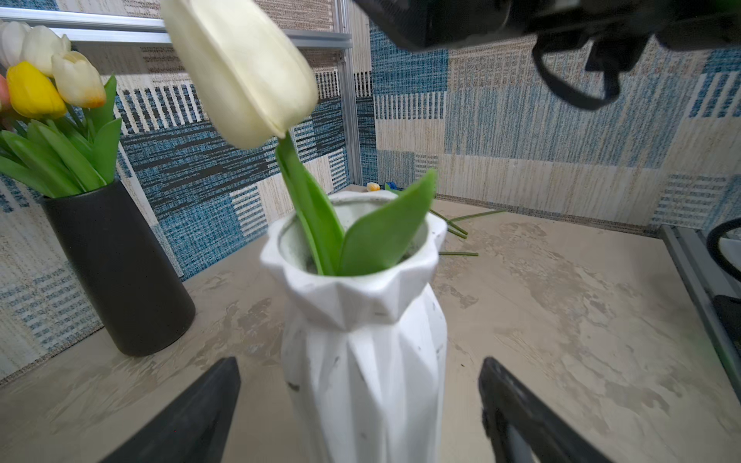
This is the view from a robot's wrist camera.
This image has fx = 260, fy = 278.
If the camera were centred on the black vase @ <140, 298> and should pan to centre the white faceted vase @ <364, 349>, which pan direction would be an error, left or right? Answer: Left.
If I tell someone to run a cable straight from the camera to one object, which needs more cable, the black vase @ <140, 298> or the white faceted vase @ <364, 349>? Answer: The black vase.
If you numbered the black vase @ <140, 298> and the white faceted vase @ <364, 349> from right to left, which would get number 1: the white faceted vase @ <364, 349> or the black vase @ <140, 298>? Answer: The white faceted vase.
